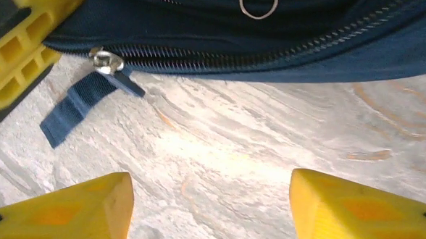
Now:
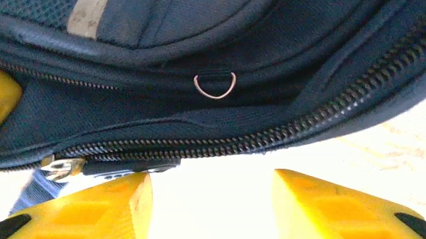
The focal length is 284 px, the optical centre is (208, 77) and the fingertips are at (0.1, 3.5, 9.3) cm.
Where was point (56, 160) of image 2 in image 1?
[103, 51]
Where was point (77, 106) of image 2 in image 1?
[132, 14]
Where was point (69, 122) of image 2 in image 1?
[122, 24]
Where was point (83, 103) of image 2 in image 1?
[138, 12]
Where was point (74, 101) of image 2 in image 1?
[130, 9]
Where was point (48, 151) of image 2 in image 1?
[100, 43]
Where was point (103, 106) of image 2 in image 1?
[155, 19]
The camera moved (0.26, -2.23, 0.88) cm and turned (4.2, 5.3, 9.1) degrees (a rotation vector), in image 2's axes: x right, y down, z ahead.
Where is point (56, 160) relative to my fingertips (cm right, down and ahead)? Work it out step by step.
Same point in image 1: (103, 51)
Lens distortion: small
With the camera's turn undone = (103, 51) rotated by (-4.2, -5.3, -9.1) degrees = (71, 91)
Disparity in y = 91 - 160 = -69 px
Pixels from centre = 91 - 77 = 14 px
Depth = (focal length · move down - pixels from centre · move ahead) / disparity = (284 · (-2.23) - 14 · 0.88) / (-69) = (-633.32 - 12.32) / (-69) = -645.64 / (-69) = 9.4 cm
Right of the camera = (x - centre x) · depth / focal length = (56 - 208) · 9.4 / 284 = -5.0 cm
Down from the camera = (y - centre y) · depth / focal length = (160 - 77) · 9.4 / 284 = 2.7 cm
Offset = (right, down, depth) - fingertips = (-5.0, 2.7, 9.4) - (0.1, 3.5, 9.3) = (-5.1, -0.8, 0.1) cm
Is that point where the fingertips would close? no
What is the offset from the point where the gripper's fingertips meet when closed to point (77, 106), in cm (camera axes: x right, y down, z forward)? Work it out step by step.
Same point in image 1: (132, 14)
Lens distortion: small
With the camera's turn undone = (132, 14) rotated by (-4.2, -5.3, -9.1) degrees = (97, 49)
Disparity in y = 49 - 106 = -57 px
Pixels from centre = 49 - 77 = -28 px
Depth = (focal length · move down - pixels from centre · move ahead) / disparity = (284 · (-2.23) - (-28) · 0.88) / (-57) = (-633.32 - (-24.64)) / (-57) = -608.68 / (-57) = 10.7 cm
Right of the camera = (x - centre x) · depth / focal length = (77 - 208) · 10.7 / 284 = -4.9 cm
Down from the camera = (y - centre y) · depth / focal length = (106 - 77) · 10.7 / 284 = 1.1 cm
Offset = (right, down, depth) - fingertips = (-4.9, 1.1, 10.7) - (0.1, 3.5, 9.3) = (-5.0, -2.4, 1.4) cm
Is that point where the fingertips would close? no
